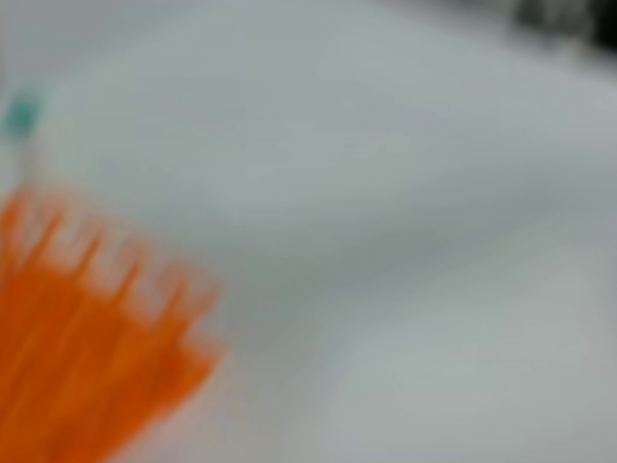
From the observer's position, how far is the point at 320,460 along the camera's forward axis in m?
0.542

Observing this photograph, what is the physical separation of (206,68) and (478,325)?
0.385 m

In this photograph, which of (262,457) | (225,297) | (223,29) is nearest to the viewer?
(262,457)

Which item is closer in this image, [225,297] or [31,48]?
[225,297]

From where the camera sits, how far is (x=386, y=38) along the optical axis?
93.9 centimetres

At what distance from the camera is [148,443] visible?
540 millimetres

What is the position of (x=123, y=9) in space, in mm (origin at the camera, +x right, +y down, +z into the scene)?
(-162, -195, 892)

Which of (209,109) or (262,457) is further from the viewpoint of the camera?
(209,109)

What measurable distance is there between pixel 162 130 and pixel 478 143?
248mm

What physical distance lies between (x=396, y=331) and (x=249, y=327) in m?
0.089

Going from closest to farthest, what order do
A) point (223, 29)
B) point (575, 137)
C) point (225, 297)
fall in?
point (225, 297) → point (575, 137) → point (223, 29)

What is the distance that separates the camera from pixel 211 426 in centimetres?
55.6

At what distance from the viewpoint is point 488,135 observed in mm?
805

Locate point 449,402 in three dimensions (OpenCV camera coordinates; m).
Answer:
(0.077, 0.094, 0.577)

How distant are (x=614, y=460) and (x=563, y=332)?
0.098m

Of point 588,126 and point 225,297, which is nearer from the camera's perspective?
point 225,297

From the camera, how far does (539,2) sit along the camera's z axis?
1280mm

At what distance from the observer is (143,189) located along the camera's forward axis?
2.453ft

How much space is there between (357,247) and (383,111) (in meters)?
0.184

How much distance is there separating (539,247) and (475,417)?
166mm

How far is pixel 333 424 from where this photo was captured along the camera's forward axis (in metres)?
0.562

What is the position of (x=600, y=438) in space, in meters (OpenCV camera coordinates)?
(0.153, 0.108, 0.558)

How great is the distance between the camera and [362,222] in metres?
0.716
